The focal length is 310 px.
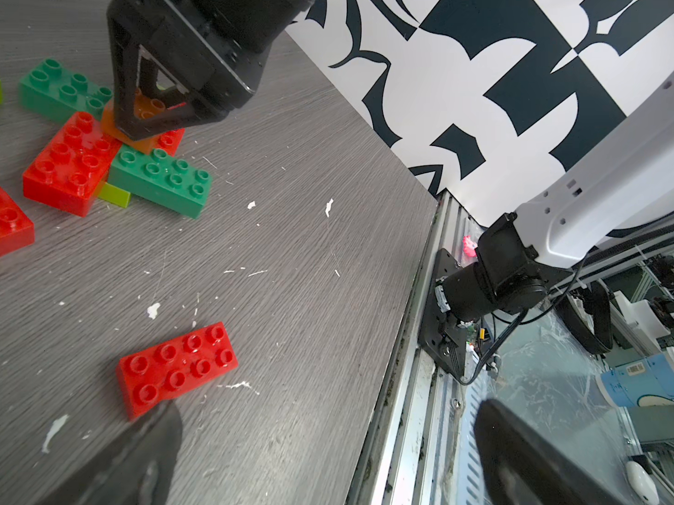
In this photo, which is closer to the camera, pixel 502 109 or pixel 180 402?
pixel 180 402

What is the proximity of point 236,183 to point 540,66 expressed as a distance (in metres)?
0.56

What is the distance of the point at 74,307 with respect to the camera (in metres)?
0.18

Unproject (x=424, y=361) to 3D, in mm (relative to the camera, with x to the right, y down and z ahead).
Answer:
(101, 119, 371)

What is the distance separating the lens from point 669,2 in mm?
456

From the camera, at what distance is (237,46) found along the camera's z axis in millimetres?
161

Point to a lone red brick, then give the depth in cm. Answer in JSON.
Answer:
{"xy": [176, 366], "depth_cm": 18.6}

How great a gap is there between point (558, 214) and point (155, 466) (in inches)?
14.30

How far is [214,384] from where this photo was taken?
213 millimetres

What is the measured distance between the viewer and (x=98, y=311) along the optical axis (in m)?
0.19

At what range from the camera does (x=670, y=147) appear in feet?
0.80

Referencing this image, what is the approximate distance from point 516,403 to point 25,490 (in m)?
0.51

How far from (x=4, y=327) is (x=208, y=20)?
0.19m

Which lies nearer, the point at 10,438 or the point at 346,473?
the point at 10,438

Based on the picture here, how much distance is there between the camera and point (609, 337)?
81.0 centimetres

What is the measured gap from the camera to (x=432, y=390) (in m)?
0.36

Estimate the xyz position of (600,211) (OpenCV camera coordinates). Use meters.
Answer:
(0.237, -0.035, 0.291)
